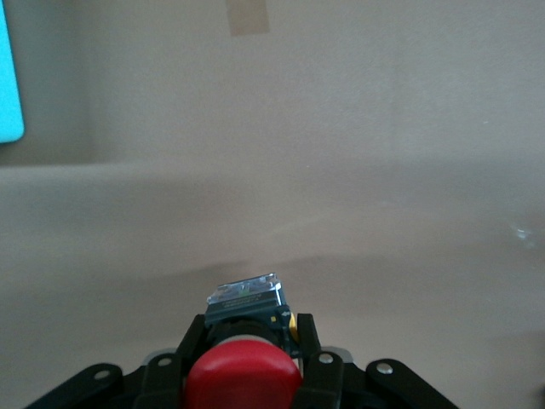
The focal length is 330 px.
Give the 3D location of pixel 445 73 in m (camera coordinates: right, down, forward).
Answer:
(0.111, -0.087, 0.213)

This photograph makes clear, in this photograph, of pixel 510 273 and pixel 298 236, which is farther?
pixel 510 273

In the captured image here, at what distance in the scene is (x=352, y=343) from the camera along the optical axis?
24.2 centimetres

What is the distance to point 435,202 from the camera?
0.750 ft

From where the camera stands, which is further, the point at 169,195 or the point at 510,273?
the point at 510,273

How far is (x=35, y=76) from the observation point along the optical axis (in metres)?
0.19

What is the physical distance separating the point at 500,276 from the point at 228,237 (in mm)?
203

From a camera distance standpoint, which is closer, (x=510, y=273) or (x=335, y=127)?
(x=335, y=127)

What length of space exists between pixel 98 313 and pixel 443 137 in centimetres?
25.9

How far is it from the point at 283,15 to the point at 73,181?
0.534 feet

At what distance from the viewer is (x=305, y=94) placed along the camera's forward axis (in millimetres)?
207

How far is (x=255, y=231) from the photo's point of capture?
0.22 m

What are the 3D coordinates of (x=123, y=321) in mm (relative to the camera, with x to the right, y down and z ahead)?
(-103, 77, 222)

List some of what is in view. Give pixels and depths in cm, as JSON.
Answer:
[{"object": "red button", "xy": [243, 375], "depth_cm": 10.2}]

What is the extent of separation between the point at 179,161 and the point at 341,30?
0.13m

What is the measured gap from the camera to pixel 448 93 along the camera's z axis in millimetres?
215

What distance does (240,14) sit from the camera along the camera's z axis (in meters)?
0.19

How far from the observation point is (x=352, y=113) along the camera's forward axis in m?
0.21
